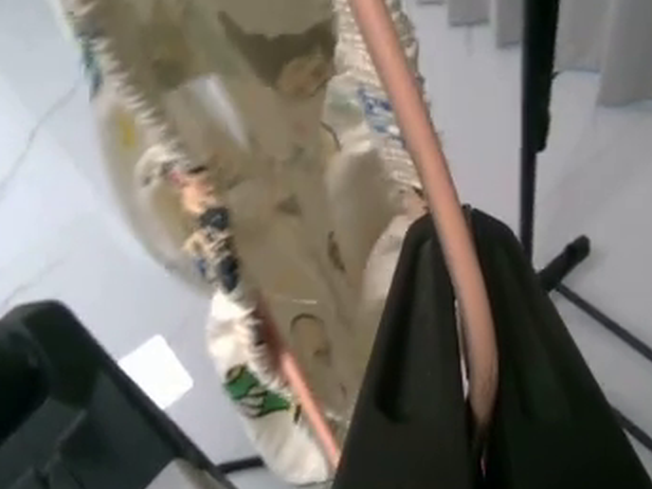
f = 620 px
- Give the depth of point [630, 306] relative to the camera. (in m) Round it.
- 1.2m
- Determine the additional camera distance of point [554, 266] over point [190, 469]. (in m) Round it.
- 0.8m
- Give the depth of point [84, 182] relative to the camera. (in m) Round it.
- 1.7m
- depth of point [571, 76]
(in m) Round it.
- 1.6m
